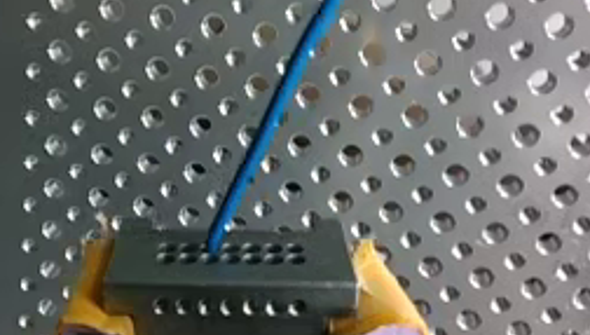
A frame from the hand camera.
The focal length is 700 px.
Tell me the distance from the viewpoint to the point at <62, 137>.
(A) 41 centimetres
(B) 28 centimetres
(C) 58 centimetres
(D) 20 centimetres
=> (B) 28 centimetres
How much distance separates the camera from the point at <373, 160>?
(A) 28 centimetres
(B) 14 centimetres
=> (A) 28 centimetres
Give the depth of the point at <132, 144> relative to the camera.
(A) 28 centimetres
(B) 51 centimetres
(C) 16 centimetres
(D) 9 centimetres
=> (A) 28 centimetres
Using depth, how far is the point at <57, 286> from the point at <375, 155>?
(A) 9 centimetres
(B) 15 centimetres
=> (B) 15 centimetres
